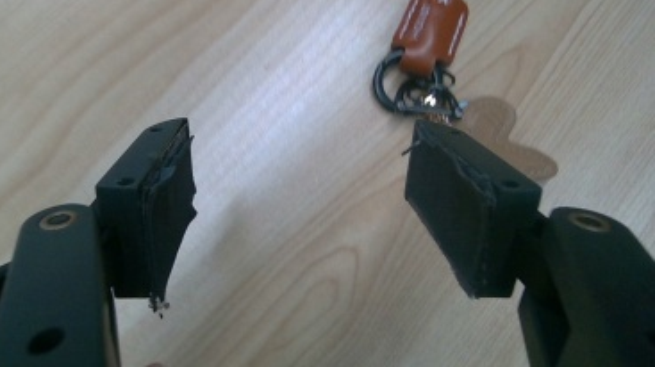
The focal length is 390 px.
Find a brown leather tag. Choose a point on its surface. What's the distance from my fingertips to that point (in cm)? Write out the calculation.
Where the fingertips would meet: at (293, 136), depth ≈ 10.8 cm
Brown leather tag: at (488, 122), depth ≈ 15.7 cm
Forward = object depth − fingertip depth = 15.7 − 10.8 = 4.9 cm
Right of the fingertips ≈ 8.1 cm
Down from the fingertips ≈ -0.8 cm
Total distance = √(forward² + right² + down²) = √(4.9² + 8.1² + (-0.8)²) = 9.5 cm
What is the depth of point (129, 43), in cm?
17.0
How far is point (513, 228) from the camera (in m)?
0.075
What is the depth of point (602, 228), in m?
0.068
